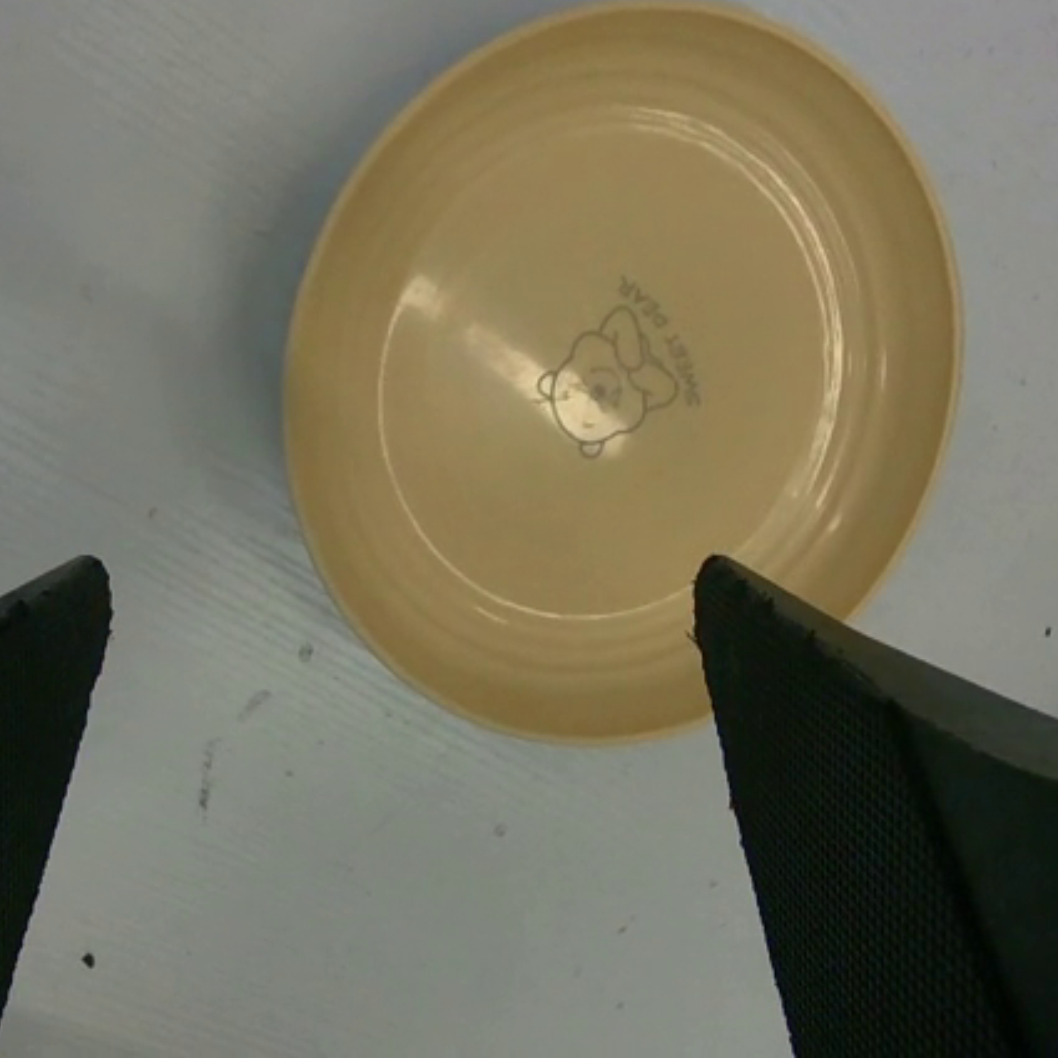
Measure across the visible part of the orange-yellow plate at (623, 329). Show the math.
True size ≈ 19.3 cm
Edge pixels: (323, 574), (911, 155)
Size in the image = √((911 − 323)² + (574 − 155)²) = 722 px
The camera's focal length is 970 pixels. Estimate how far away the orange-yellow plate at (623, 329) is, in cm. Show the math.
Depth = focal length × true size ÷ size in the image = 970 × 19.3 ÷ 722 = 25.9 cm
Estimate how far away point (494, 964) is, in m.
0.329
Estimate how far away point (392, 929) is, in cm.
31.7
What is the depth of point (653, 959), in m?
0.344
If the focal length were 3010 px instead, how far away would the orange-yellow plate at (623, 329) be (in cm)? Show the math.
Depth = focal length × true size ÷ size in the image = 3010 × 19.3 ÷ 722 = 80.5 cm
